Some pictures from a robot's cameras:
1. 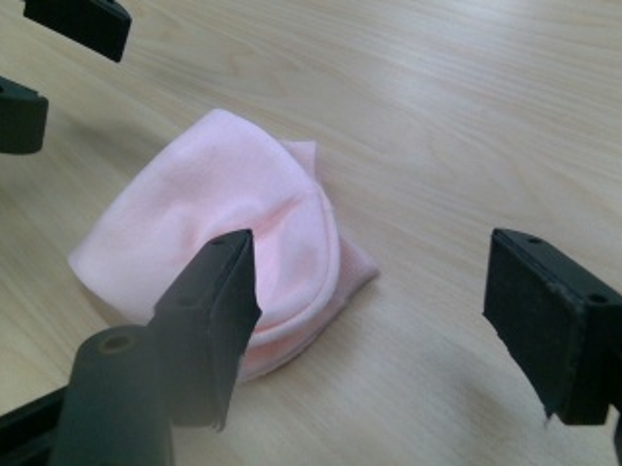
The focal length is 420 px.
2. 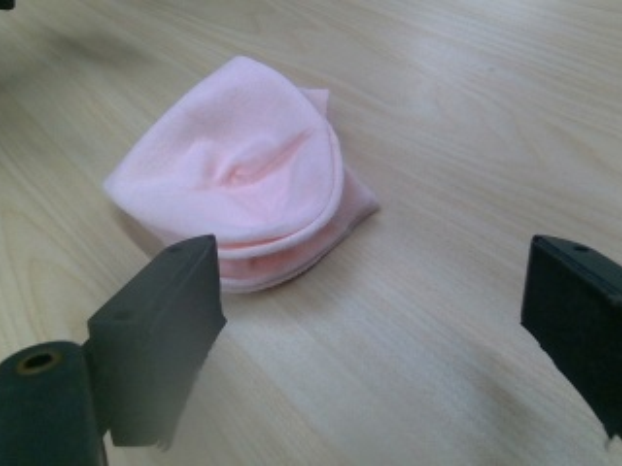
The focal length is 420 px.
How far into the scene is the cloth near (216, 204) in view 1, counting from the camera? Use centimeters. Approx. 15.6 cm
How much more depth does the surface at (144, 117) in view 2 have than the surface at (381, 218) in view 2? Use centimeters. Approx. 6.5 cm
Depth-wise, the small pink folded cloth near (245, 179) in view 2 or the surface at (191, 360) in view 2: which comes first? The surface at (191, 360) in view 2
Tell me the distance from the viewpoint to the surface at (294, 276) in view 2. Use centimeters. Approx. 15.1 cm
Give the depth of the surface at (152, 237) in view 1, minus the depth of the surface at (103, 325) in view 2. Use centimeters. 8.9 cm
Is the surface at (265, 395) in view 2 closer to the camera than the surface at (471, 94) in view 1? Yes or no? Yes
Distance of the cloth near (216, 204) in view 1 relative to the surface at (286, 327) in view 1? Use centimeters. Approx. 6.0 cm
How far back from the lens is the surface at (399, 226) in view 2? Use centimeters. Approx. 15.9 cm
